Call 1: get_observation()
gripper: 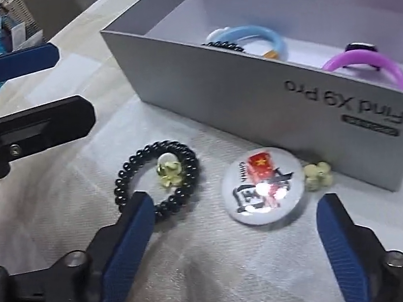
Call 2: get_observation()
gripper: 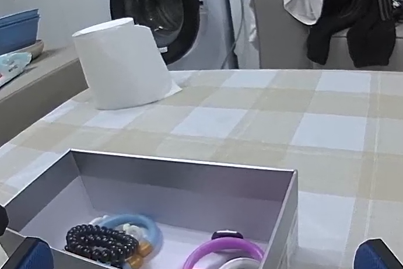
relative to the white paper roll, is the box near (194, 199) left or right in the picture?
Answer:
right
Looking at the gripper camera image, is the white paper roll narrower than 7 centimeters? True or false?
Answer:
false
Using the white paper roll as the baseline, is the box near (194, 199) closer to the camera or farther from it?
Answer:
closer
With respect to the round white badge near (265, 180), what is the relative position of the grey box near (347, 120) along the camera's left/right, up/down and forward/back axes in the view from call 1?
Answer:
right by 2.9 centimeters, up by 2.9 centimeters, back by 3.1 centimeters
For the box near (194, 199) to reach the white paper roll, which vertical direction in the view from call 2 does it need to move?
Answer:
up
